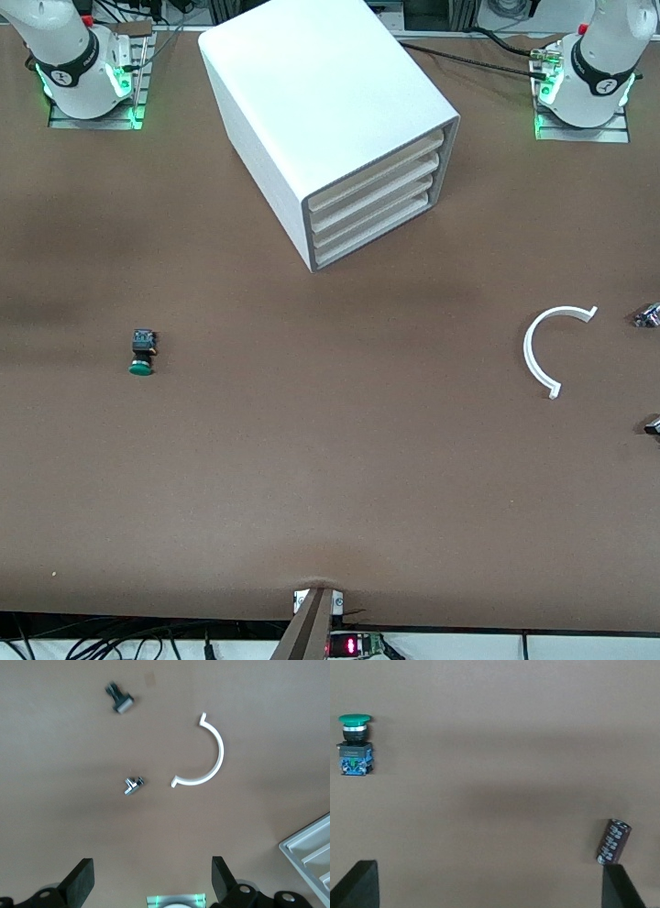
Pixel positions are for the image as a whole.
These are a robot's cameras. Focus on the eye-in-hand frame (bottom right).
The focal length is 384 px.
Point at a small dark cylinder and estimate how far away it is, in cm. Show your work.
Location: (614, 842)
Opposite edges: (604, 865), (621, 820)
Size in pixels = sqrt((621 - 604)**2 + (865 - 820)**2) = 48 px
True size ~ 6.6 cm
Depth = focal length * true size / size in pixels = 384 * 6.6 / 48 = 52.8 cm
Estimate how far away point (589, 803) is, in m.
0.54
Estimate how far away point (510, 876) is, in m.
0.55
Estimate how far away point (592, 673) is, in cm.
50.8
